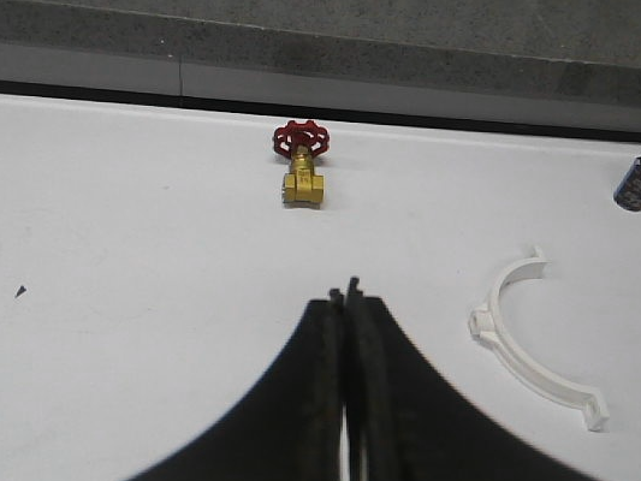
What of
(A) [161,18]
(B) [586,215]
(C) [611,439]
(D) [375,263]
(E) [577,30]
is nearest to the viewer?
(C) [611,439]

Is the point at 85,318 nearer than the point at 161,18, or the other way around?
the point at 85,318

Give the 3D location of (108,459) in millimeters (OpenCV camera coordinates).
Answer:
(-119, 123, 348)

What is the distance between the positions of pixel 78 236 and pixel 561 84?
0.477 metres

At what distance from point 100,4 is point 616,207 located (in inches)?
20.26

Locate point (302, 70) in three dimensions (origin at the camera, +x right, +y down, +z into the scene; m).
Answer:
(-0.018, -0.166, 0.567)

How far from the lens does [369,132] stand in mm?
602

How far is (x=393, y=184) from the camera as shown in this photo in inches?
21.65

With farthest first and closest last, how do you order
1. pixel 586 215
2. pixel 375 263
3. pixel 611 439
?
pixel 586 215, pixel 375 263, pixel 611 439

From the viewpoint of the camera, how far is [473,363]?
0.424 meters

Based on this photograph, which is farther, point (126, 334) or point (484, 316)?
point (484, 316)

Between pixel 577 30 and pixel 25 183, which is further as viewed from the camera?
pixel 577 30

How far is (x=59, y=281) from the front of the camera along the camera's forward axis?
0.426m

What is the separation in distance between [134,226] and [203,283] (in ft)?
0.260

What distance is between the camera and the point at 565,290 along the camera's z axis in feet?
1.591

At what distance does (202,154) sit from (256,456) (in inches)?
19.48

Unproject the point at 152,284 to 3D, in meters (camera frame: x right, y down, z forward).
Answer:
(-0.121, 0.031, 0.435)

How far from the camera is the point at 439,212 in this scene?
0.532 m

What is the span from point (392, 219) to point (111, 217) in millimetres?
233

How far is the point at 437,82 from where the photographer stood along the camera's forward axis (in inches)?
23.02

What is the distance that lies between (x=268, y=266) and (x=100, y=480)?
0.600ft

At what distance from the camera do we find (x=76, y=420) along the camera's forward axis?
1.184 feet

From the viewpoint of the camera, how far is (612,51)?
601mm
